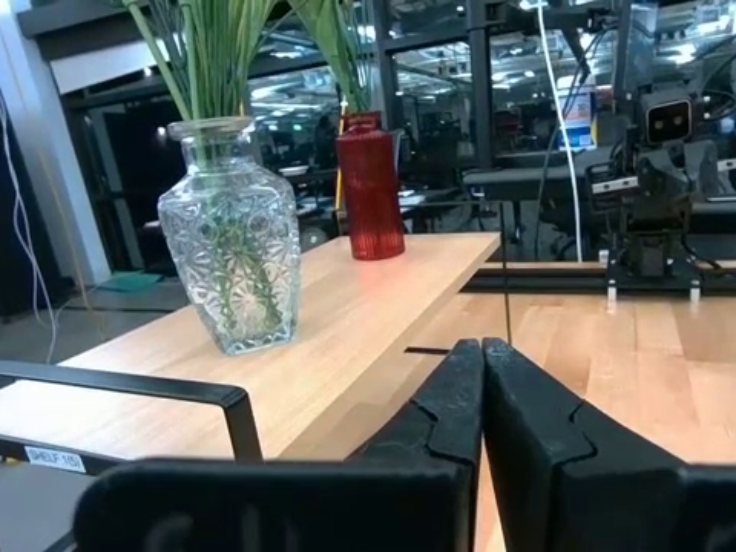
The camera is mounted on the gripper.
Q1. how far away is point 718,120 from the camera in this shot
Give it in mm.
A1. 494 millimetres

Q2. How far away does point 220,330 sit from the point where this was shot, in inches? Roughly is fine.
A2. 11 inches

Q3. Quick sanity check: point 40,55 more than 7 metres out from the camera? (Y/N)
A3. N

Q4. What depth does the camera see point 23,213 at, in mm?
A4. 3659 millimetres

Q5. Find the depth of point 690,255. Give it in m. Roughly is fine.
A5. 0.69 metres

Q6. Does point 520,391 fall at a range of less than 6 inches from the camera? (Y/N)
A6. Y

